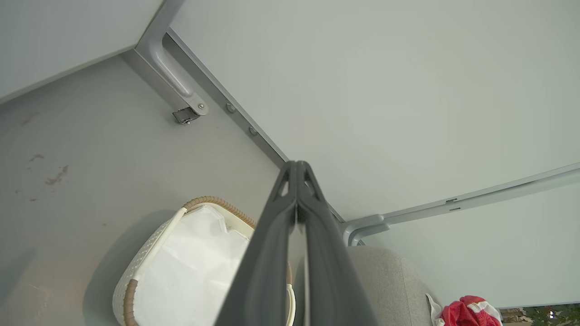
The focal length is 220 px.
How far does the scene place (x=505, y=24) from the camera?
1.368 ft

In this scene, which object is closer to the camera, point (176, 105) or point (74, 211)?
point (74, 211)

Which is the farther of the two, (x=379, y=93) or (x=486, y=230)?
(x=486, y=230)

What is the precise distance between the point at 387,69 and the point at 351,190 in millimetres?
434

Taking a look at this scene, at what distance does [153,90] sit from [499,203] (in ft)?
3.610

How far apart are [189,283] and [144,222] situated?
5.80 inches

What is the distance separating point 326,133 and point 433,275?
0.959m

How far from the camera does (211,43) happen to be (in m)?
0.567

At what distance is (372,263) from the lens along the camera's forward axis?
0.581 meters

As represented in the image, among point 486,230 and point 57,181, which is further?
point 486,230

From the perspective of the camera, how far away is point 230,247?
18.83 inches

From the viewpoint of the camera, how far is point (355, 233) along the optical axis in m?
0.937

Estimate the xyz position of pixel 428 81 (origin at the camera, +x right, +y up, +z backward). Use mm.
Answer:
(325, 175, -523)

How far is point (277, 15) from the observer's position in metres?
0.499

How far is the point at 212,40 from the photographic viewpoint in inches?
22.19

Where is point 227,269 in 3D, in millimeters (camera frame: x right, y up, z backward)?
(-138, -246, -472)

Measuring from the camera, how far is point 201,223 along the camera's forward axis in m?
0.426

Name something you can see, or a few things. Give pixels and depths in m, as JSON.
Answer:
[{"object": "basket", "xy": [150, 258], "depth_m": 0.280}, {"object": "seat", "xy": [385, 281], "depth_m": 0.536}]
